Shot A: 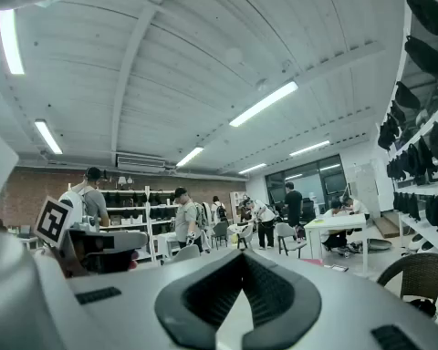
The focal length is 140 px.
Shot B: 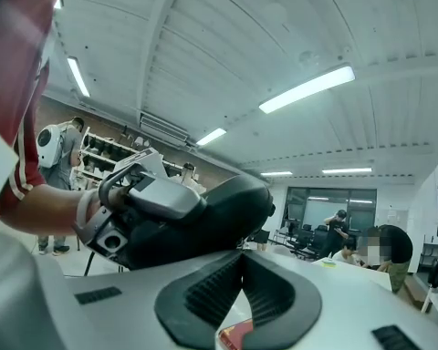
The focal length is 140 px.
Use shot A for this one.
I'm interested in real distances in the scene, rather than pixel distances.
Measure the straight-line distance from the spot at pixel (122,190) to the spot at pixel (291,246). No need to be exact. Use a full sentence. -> The estimated distance from the spot at pixel (291,246) to the spot at pixel (122,190) is 4.1 m.
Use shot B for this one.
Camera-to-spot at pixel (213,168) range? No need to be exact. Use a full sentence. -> The depth of the spot at pixel (213,168) is 5.1 m.
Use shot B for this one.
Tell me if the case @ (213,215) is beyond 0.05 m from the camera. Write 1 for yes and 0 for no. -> 1
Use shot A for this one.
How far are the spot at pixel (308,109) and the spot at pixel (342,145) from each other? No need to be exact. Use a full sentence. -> The Euclidean distance from the spot at pixel (308,109) to the spot at pixel (342,145) measures 2.8 m.
